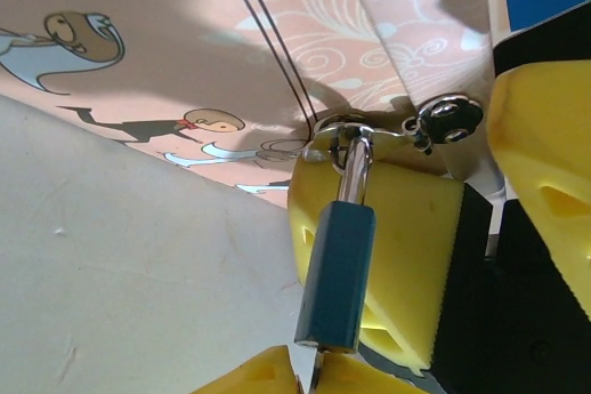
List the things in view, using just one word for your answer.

Padlock

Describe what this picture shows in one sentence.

A yellow and black gripper is close to a small padlock with a key in it, hanging from the metal clasp of a pink box decorated with cartoon figures.

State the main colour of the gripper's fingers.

Yellow and black

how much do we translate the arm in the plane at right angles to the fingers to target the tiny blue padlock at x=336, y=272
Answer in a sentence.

Jog 5 millimeters to the right and 25 millimeters up.

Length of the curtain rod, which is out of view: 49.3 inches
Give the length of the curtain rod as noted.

49.3 inches

